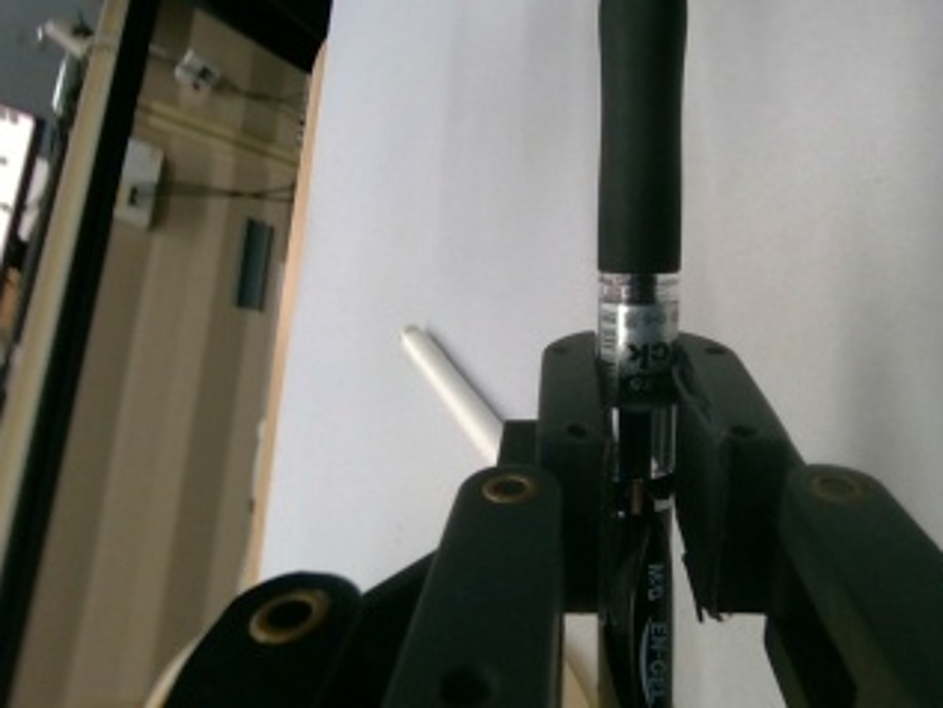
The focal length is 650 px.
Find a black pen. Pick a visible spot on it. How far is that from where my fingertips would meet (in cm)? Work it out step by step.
Where the fingertips would meet: at (620, 394), depth: about 11.4 cm
Black pen: at (638, 185), depth: about 8.7 cm
Forward = object depth - fingertip depth = 8.7 - 11.4 = -2.7 cm
Right of the fingertips: about 0.0 cm
Down from the fingertips: about -3.0 cm
Straight-line distance = sqrt(forward^2 + right^2 + down^2) = sqrt((-2.7)^2 + 0.0^2 + (-3.0)^2) = 4.0 cm
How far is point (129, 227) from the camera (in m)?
1.28
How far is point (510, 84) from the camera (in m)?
0.28
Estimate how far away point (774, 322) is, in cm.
16.3
